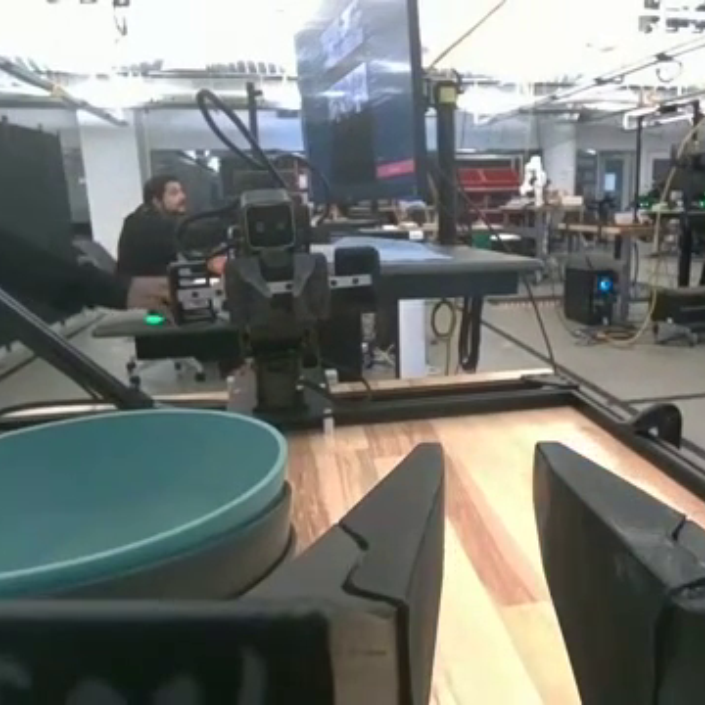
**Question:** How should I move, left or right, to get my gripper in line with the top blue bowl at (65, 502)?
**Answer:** left

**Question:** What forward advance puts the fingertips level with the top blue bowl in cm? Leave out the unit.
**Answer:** 14.1

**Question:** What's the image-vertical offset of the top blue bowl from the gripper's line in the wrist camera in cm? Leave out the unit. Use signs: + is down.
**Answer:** +10.2

